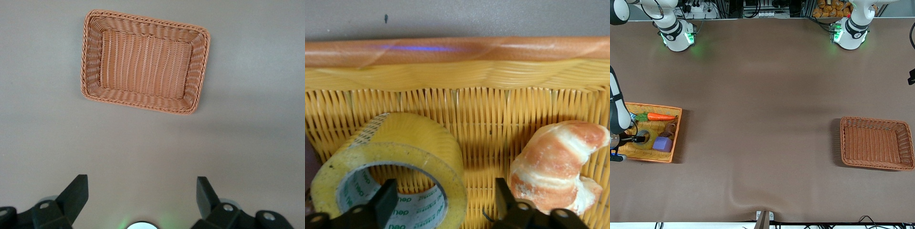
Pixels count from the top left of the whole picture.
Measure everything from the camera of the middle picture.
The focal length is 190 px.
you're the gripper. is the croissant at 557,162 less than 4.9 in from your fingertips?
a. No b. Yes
b
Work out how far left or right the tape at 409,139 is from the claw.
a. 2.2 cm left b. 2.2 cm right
a
